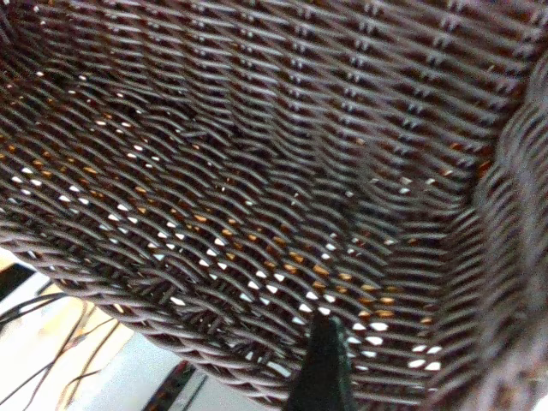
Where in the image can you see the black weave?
[256, 170]

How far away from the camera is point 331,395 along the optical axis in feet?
0.305

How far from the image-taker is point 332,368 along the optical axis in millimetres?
101
